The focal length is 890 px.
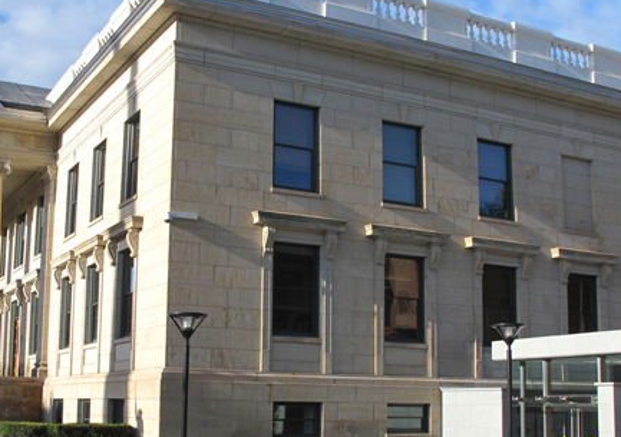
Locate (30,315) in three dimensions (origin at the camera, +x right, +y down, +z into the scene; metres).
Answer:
(-11.98, 4.17, 37.53)

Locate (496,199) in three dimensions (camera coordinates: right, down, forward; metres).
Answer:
(5.93, -0.59, 28.91)

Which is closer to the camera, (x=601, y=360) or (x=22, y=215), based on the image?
(x=601, y=360)

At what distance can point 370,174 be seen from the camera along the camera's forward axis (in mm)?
26375

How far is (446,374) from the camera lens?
26.5 metres

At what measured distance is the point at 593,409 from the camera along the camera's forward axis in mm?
22282

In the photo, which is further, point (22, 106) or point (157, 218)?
point (22, 106)

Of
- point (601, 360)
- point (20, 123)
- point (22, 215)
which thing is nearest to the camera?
point (601, 360)

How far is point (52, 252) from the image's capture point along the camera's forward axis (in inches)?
1368

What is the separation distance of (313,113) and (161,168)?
16.0 feet

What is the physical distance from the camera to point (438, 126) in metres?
27.9

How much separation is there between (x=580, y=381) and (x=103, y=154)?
16.9m

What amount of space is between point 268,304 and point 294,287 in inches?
42.8

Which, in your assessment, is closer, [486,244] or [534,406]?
[534,406]

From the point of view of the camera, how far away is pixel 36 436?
25.4m

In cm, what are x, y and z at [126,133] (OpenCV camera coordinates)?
(-573, -264, 2768)

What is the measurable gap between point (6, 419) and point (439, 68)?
19.8 metres

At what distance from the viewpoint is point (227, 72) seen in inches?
973

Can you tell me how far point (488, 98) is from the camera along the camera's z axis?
95.5 feet

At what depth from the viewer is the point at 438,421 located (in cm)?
2591

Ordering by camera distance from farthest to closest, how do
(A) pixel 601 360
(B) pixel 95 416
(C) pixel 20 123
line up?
(C) pixel 20 123
(B) pixel 95 416
(A) pixel 601 360

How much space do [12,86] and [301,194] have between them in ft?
72.8

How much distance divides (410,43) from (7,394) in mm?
19129
